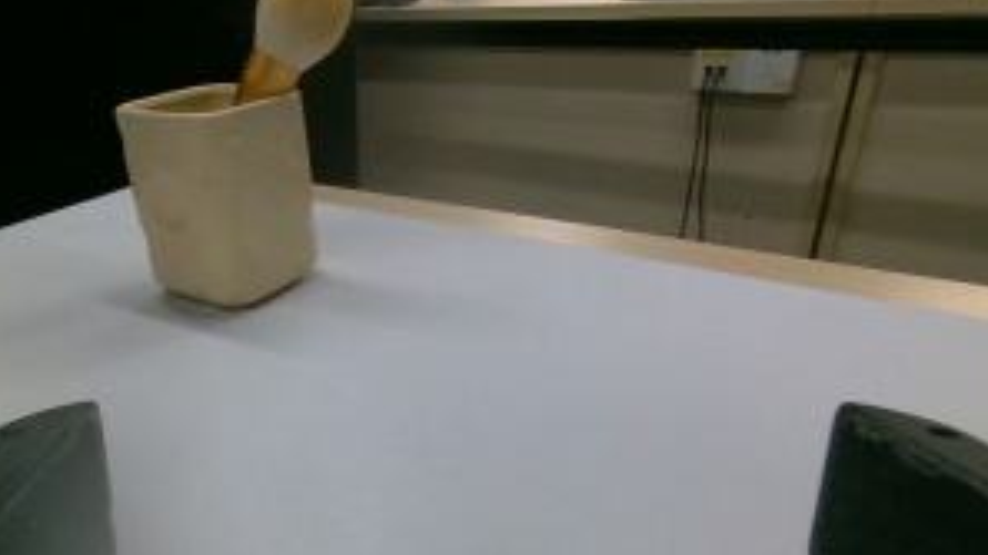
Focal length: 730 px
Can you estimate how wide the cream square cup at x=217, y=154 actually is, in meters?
Approximately 0.098 meters.
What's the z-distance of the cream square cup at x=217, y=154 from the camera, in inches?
I'd say 14.3 inches.
